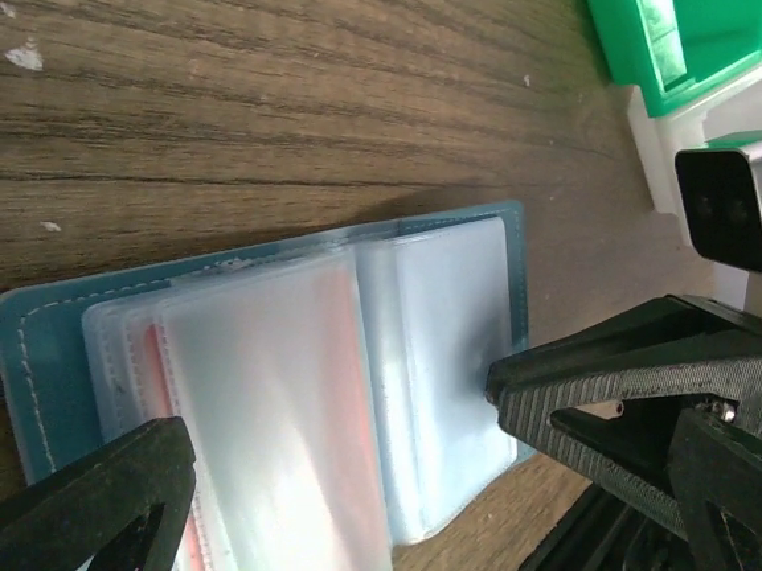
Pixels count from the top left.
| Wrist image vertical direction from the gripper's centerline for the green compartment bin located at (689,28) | up |
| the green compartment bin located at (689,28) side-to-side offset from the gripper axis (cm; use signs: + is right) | 16.4 |
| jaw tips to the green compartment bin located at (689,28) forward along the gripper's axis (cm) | 28.4 |
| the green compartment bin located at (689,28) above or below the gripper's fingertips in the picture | above |
